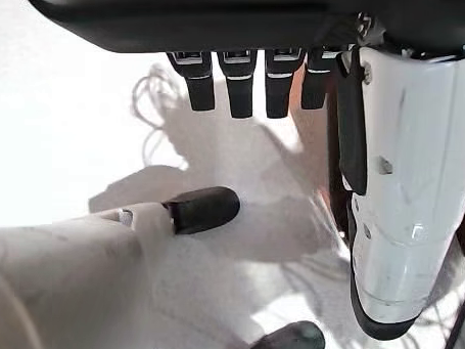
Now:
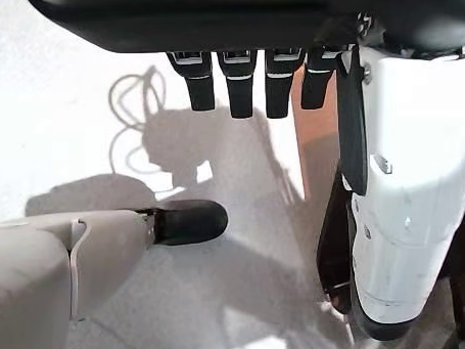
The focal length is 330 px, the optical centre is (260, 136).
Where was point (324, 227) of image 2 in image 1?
[331, 185]
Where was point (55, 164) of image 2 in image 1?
[69, 183]
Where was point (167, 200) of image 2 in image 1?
[180, 192]
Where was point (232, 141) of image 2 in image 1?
[228, 124]
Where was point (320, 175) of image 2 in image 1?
[319, 137]
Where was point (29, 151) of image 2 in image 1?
[42, 177]
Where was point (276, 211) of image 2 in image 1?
[284, 180]
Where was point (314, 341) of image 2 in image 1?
[345, 289]
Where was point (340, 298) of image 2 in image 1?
hidden
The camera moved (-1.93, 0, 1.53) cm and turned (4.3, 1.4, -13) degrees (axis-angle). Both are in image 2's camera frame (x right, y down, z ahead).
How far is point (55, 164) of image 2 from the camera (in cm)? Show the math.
Same point in image 1: (69, 183)
Lens distortion: small
Corrected for the turn = (69, 183) rotated by (-4.3, -1.4, 13) degrees = (48, 163)
Shift in x = 48 - 55 = -7 px, too small to triangulate
Estimated depth ≈ 43.7 cm
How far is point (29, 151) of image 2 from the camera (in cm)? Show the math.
Same point in image 1: (42, 177)
Lens distortion: small
Corrected for the turn = (42, 177) rotated by (-4.3, -1.4, 13) degrees = (22, 151)
Shift in x = 22 - 29 = -7 px, too small to triangulate
Estimated depth ≈ 43.1 cm
